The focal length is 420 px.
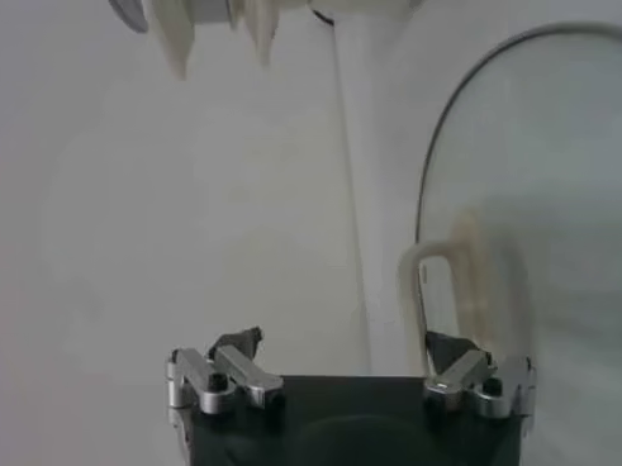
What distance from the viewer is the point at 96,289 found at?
593 mm

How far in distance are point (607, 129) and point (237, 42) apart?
1.795 ft

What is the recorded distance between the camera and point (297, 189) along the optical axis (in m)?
0.612

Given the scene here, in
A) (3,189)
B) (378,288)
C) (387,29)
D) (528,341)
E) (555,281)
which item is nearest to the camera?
(555,281)

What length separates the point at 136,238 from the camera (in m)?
0.597

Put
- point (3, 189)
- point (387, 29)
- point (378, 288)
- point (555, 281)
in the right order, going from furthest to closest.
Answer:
point (3, 189), point (378, 288), point (387, 29), point (555, 281)

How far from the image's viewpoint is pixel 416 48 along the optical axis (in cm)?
34.2

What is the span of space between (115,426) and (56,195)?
1.097ft

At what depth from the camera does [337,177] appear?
2.012ft

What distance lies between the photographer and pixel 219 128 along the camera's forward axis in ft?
1.989

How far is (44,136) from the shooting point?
588mm

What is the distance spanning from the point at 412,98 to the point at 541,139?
6.74 inches

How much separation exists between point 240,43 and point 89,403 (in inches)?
21.83

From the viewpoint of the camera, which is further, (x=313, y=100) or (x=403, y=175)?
(x=313, y=100)

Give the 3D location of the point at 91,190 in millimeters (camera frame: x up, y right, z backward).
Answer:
(59, -306, -593)

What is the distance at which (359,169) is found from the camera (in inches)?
22.29

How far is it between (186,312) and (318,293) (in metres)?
0.191

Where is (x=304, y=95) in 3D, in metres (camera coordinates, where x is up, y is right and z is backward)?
(0.200, -0.009, -0.613)

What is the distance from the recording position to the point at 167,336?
600mm

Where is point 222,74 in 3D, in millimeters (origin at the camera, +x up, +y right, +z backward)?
(228, -127, -607)

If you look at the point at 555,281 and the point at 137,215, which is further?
the point at 137,215

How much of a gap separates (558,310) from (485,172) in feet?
0.316
